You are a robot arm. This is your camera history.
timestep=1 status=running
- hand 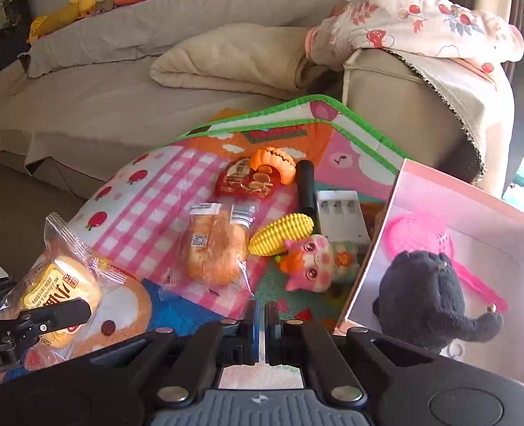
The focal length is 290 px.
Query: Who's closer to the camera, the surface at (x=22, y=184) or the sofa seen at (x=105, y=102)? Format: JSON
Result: {"value": "sofa seen at (x=105, y=102)"}
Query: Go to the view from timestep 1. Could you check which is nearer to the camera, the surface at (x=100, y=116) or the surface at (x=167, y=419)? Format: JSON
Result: {"value": "surface at (x=167, y=419)"}
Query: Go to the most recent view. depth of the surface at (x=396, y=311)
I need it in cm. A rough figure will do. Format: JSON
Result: {"value_cm": 19}
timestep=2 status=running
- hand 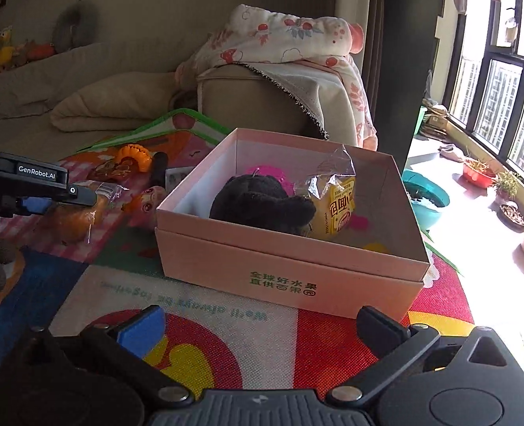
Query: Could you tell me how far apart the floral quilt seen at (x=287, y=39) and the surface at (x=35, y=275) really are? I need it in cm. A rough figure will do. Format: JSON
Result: {"value_cm": 53}
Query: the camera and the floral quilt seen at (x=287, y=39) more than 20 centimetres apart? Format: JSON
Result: {"value": true}
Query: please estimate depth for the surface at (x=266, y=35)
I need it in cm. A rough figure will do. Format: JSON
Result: {"value_cm": 48}
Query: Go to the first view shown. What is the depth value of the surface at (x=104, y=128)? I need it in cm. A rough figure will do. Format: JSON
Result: {"value_cm": 70}
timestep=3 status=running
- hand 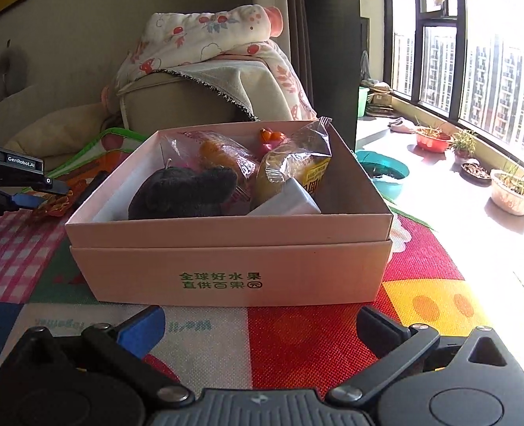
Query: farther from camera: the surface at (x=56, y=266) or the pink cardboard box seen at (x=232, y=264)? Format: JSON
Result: {"value": "surface at (x=56, y=266)"}
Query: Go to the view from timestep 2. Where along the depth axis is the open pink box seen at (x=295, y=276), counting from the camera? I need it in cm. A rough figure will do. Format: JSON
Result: {"value_cm": 20}
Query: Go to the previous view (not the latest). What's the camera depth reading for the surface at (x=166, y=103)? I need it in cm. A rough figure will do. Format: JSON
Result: {"value_cm": 64}
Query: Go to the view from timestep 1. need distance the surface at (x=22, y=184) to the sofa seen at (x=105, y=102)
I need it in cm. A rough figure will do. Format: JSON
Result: {"value_cm": 102}
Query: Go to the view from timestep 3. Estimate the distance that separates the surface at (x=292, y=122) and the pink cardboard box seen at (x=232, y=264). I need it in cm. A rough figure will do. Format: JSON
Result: {"value_cm": 20}
